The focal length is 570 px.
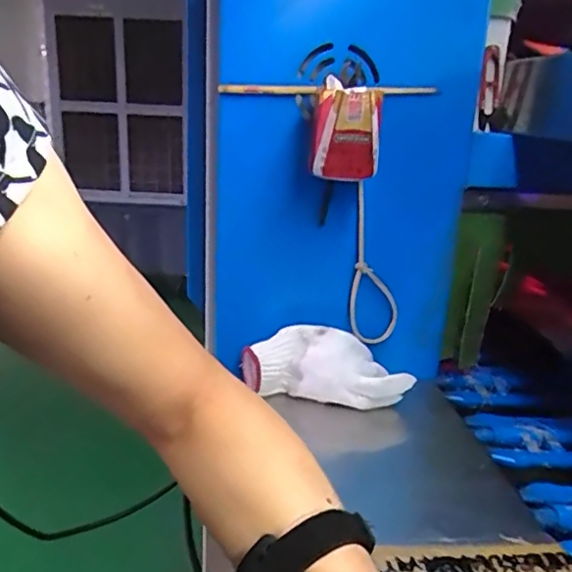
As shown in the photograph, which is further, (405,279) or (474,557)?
(405,279)

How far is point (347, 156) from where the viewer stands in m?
0.561

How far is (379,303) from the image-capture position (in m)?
0.680

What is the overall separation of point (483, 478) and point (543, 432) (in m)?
0.165

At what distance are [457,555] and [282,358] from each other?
28.2cm

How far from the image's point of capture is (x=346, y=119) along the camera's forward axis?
55.8 cm

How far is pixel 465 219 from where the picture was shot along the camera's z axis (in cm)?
70.0

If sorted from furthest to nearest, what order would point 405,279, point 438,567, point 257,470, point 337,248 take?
point 405,279 → point 337,248 → point 438,567 → point 257,470

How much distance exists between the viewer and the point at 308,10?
40.55 inches

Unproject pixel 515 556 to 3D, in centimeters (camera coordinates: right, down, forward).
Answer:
(17.6, 20.8, 44.0)

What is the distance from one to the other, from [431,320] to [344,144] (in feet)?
0.918

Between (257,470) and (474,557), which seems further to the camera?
(474,557)

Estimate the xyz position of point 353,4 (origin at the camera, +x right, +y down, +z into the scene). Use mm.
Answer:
(109, -456, 929)

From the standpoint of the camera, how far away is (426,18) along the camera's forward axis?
75.5cm

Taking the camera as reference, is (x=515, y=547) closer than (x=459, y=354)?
Yes

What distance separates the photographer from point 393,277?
735mm

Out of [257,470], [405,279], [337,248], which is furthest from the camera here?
[405,279]

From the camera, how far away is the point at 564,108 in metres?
0.692

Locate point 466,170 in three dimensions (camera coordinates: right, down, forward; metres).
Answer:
(0.210, -0.133, 0.665)

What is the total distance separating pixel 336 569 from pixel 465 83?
0.554 metres

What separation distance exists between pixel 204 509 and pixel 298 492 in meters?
0.060

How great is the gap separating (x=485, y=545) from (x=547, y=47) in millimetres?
565

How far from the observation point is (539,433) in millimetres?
667
